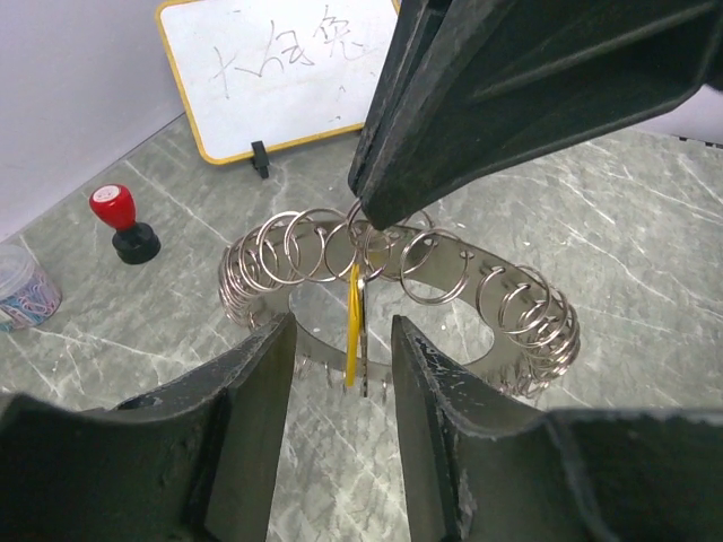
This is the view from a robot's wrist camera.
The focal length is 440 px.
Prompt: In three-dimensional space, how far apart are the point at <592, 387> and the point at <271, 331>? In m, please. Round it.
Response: 0.30 m

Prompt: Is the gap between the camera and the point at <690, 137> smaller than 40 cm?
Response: no

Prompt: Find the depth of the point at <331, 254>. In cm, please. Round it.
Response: 13 cm

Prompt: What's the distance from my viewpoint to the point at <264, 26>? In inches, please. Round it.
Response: 21 in

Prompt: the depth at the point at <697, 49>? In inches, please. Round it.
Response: 4 in

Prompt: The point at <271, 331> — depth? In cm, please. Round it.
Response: 12 cm

